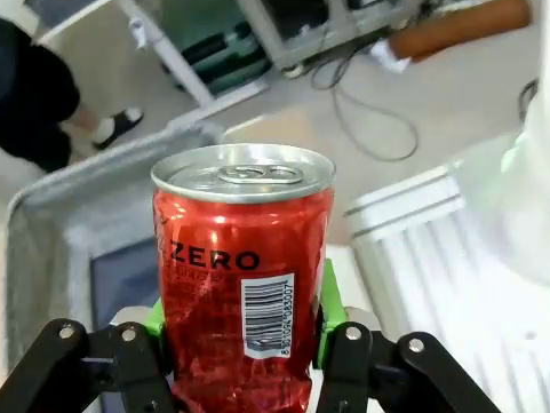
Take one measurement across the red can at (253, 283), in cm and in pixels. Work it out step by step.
True size ≈ 4.6 cm
Endpoints: (160, 276), (319, 288)
Apparent size = √((319 - 160)² + (288 - 276)²) = 159 px
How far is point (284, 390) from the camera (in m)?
0.117
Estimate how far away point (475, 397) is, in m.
0.083
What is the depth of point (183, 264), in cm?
10.8
